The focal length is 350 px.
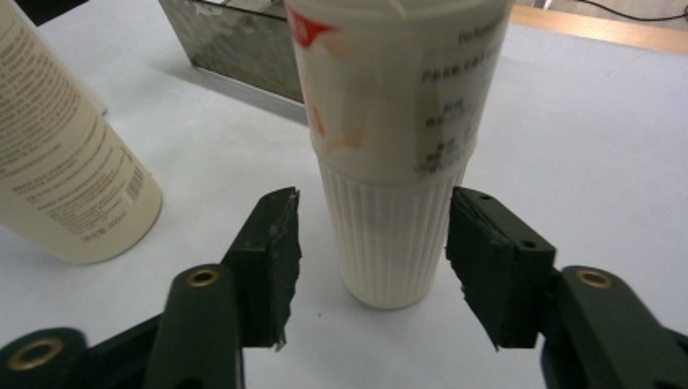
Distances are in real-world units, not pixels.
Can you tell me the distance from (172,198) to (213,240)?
54mm

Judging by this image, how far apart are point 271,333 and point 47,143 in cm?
16.6

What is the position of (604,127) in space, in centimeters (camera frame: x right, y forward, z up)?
(19.5, 26.1, 5.0)

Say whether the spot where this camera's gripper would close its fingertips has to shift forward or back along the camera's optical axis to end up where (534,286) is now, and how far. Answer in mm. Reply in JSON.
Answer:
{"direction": "back", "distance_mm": 42}

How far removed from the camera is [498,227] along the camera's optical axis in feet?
0.256

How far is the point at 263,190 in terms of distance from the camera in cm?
25.4

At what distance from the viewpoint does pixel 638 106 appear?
27.1cm

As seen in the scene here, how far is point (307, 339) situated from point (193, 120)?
21.7 cm

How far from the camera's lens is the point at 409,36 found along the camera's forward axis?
81 millimetres

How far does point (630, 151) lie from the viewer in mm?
246

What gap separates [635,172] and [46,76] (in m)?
0.345

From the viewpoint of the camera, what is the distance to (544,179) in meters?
0.238

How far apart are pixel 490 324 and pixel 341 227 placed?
8.3 centimetres

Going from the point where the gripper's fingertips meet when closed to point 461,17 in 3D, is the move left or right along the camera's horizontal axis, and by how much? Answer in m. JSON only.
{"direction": "right", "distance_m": 0.018}

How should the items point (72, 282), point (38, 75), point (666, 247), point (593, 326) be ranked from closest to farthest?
point (593, 326)
point (38, 75)
point (666, 247)
point (72, 282)

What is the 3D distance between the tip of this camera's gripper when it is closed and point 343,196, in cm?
2.3

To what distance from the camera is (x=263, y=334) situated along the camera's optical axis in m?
0.076

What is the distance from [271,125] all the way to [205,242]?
0.371ft

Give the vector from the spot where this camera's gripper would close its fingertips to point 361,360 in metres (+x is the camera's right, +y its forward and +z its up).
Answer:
(0.000, 0.070, -0.080)

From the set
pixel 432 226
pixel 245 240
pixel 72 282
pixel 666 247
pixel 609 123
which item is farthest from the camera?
pixel 609 123

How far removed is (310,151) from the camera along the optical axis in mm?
273

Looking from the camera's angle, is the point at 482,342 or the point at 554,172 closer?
the point at 482,342

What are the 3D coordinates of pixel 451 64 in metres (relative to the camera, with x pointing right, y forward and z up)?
(0.027, 0.089, 0.033)

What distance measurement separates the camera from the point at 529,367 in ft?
0.568

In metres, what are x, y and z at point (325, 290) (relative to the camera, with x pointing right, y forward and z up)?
(-0.011, 0.206, -0.057)

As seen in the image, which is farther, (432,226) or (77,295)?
(77,295)

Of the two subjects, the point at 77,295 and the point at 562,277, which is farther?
the point at 77,295
